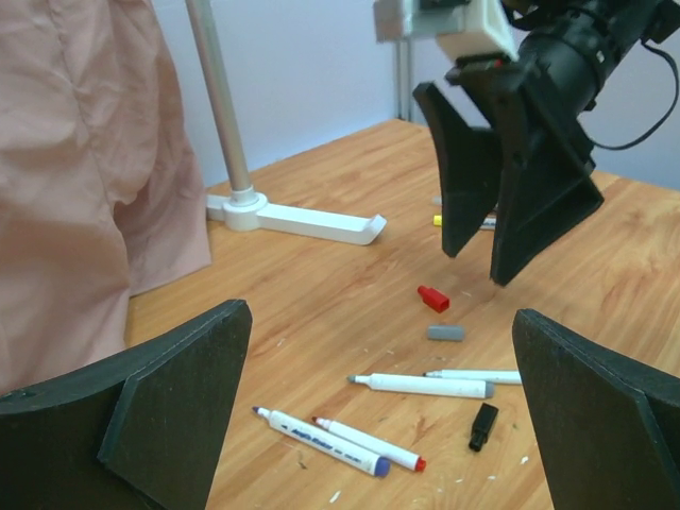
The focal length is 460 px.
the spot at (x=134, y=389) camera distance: 85 mm
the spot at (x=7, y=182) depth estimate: 315 mm
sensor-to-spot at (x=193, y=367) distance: 111 mm
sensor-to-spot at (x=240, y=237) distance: 570 mm
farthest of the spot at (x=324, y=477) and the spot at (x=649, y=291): The spot at (x=649, y=291)
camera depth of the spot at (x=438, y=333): 388 mm
